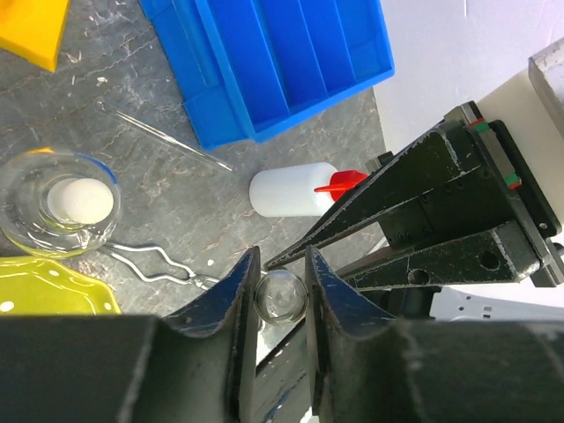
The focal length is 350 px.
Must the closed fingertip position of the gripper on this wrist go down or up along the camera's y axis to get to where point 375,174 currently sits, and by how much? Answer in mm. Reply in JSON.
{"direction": "up", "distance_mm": 37}

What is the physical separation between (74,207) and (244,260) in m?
0.125

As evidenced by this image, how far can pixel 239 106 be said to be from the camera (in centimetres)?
30.4

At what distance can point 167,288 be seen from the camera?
340 mm

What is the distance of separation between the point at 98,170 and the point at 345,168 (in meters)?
0.408

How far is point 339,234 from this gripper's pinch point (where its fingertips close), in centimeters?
3.9

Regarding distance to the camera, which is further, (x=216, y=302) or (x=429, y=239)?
(x=429, y=239)

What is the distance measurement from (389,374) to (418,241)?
0.159 m

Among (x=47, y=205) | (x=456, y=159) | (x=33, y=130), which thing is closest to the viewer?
(x=456, y=159)

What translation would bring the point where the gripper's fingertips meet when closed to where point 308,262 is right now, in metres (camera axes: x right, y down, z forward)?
(0.009, -0.001, -0.025)

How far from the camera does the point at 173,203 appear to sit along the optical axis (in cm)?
34.6

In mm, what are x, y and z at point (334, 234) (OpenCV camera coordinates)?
(24, 11, 175)

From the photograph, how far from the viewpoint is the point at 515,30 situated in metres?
0.536

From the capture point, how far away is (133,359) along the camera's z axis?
0.032 metres

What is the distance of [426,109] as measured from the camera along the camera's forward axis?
66.3 centimetres

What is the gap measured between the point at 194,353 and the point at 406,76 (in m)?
0.715

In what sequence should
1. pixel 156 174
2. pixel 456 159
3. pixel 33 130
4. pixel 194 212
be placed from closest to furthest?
pixel 456 159
pixel 33 130
pixel 156 174
pixel 194 212

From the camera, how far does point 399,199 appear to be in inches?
6.08

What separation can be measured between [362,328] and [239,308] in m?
0.032

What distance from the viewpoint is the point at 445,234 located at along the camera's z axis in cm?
16.6

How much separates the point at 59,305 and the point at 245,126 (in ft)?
0.681

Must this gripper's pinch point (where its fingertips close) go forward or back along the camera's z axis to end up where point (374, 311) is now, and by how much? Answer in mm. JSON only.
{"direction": "back", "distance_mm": 69}

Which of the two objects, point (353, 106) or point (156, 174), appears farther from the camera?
point (353, 106)

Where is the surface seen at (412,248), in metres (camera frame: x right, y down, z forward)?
(0.059, 0.017, 0.162)

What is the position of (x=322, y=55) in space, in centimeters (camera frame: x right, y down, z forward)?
(5.1, -22.7, 49.5)

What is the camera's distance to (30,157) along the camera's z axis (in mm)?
227

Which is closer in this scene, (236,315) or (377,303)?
(236,315)
